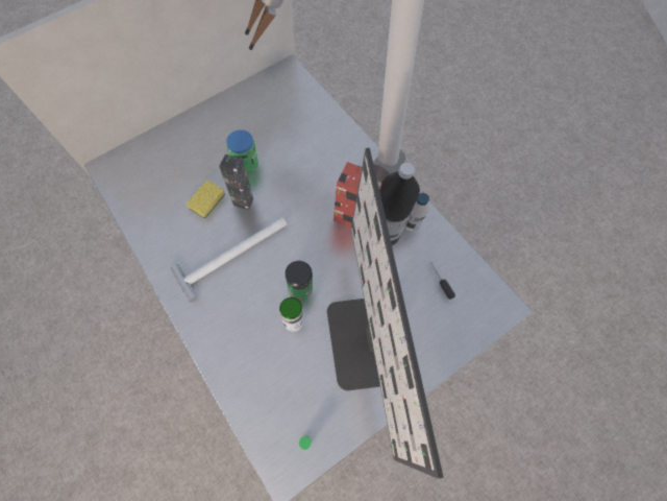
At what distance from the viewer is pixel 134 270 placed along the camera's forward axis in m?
1.929

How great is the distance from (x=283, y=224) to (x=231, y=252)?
0.162 m

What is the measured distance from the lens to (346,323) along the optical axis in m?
1.055

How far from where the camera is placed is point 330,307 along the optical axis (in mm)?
1069

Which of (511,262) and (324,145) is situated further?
(511,262)

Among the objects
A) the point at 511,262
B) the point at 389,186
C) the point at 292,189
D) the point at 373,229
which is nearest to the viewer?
the point at 373,229

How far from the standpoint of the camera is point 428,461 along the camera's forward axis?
0.569 meters

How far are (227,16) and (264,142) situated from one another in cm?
35.9

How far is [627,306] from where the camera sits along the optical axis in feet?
6.462

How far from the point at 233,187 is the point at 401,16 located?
570mm

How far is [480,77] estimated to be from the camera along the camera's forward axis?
2.478m

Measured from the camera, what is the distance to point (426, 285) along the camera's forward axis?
1.115 meters

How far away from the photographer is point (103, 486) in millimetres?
1575

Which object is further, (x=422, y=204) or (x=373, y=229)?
(x=422, y=204)

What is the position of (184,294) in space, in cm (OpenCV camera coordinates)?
(-39.0, 11.7, 105.8)

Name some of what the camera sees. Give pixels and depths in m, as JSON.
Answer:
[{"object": "bottle", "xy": [418, 213], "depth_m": 1.084}, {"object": "jar", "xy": [243, 148], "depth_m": 1.132}, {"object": "monitor", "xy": [385, 335], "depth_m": 0.762}, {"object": "can", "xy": [299, 280], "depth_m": 0.976}]

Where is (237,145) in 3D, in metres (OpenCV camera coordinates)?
(-0.269, -0.291, 1.135)

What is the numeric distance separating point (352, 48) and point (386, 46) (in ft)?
0.665
